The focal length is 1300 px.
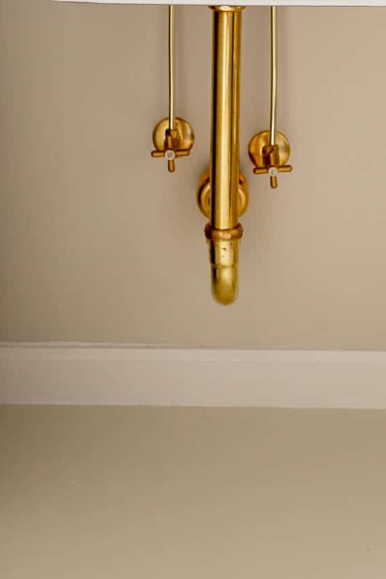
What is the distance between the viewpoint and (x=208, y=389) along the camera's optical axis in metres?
1.96

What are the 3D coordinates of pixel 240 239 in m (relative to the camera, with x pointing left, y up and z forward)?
(-0.07, 0.07, 1.84)

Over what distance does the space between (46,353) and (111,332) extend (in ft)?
0.33

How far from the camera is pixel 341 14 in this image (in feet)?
5.97

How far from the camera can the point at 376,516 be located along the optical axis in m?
1.66

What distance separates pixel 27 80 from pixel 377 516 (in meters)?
0.77

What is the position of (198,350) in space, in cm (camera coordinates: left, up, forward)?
(-1, -9, 195)

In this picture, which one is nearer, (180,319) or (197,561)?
(197,561)

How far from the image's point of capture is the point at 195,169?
74.1 inches

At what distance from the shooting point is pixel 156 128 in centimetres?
182

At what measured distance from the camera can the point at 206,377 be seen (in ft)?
6.41

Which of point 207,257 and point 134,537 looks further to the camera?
point 207,257

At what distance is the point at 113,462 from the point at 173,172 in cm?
42

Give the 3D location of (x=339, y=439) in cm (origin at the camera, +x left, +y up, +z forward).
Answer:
(-21, -21, 186)

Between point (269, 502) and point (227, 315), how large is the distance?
0.35 meters

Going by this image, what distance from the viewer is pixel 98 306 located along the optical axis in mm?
1935

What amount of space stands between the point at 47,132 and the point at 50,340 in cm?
31

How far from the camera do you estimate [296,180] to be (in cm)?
189

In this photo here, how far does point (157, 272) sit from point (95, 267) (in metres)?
0.09

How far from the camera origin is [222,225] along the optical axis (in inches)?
69.1

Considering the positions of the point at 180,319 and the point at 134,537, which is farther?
the point at 180,319
